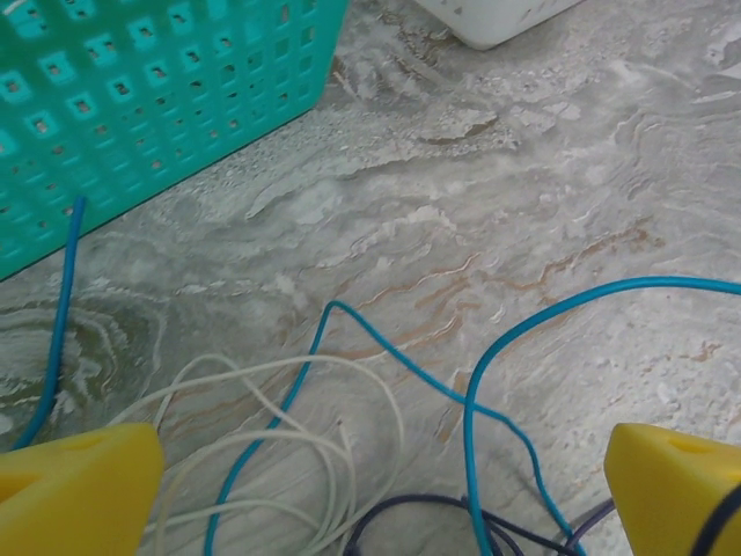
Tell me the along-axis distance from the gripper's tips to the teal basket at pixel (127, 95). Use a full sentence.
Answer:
Looking down the gripper's axis, the fingertips are behind the teal basket at pixel (127, 95) by 6 cm.
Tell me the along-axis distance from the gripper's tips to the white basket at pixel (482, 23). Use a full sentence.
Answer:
Looking down the gripper's axis, the fingertips are behind the white basket at pixel (482, 23) by 17 cm.
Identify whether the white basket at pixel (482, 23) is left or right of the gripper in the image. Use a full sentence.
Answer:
Relative to the gripper, the white basket at pixel (482, 23) is on the right.
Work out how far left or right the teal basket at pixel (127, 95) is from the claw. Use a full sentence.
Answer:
The off-center distance of the teal basket at pixel (127, 95) from the gripper centerline is 7 cm to the left.
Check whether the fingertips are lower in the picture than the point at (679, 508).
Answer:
No.
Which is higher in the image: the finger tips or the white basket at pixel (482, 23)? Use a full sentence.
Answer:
The white basket at pixel (482, 23) is higher in the image.
